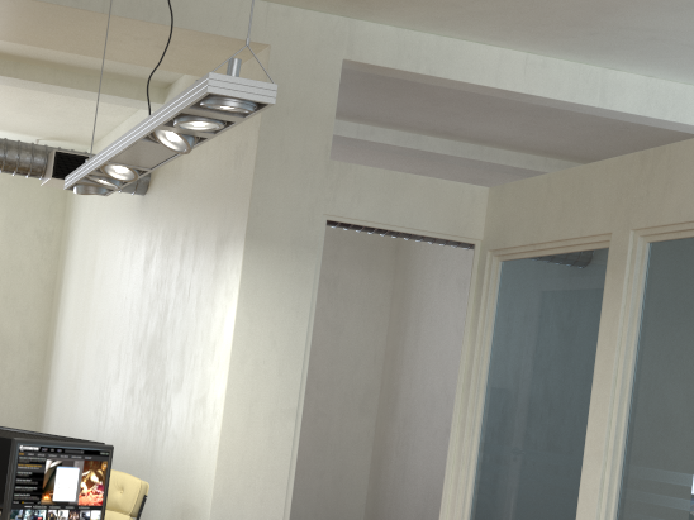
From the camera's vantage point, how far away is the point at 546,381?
793 centimetres

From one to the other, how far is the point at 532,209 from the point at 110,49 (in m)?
3.20

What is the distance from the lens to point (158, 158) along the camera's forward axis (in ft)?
20.1

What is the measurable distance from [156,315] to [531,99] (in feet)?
11.0

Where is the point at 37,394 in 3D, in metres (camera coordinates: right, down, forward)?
(-3.87, 1.70, 14.01)

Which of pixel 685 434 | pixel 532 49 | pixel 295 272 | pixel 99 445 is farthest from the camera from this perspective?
pixel 532 49

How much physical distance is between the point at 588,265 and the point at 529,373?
838 mm

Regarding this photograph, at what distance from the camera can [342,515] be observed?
15.7 m

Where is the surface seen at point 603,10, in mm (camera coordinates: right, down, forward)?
(1556, -1581, 8100)

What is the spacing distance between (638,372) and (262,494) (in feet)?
8.15

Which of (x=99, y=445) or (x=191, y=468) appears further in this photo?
(x=191, y=468)

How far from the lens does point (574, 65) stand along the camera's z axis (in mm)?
9173

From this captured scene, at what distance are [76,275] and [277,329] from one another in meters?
5.68

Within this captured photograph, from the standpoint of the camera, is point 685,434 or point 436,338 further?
point 436,338

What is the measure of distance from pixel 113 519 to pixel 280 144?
9.44 feet

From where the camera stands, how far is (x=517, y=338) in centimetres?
830

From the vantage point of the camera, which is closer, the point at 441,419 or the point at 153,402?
the point at 153,402

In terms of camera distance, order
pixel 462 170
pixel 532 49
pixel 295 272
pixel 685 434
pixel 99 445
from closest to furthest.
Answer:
pixel 99 445 → pixel 685 434 → pixel 295 272 → pixel 532 49 → pixel 462 170

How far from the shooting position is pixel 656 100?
9446 millimetres

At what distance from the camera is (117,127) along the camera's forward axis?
12.3 meters

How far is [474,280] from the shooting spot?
873 cm

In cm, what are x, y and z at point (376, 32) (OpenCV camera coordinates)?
(18, -162, 852)

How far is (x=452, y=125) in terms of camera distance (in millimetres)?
11270
